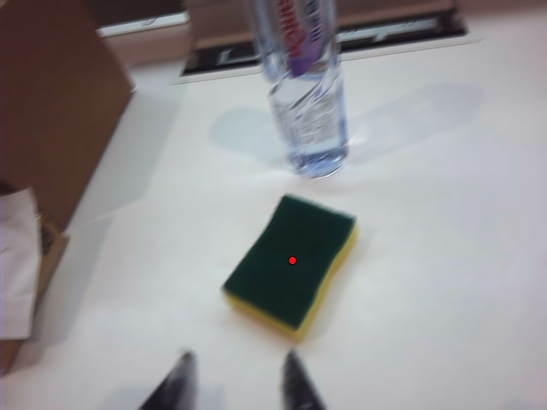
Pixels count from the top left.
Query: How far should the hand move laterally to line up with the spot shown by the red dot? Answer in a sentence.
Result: I'd say 1.6cm right.
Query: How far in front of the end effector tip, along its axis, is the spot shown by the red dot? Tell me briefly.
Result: Roughly 17.7cm ahead of the tips.
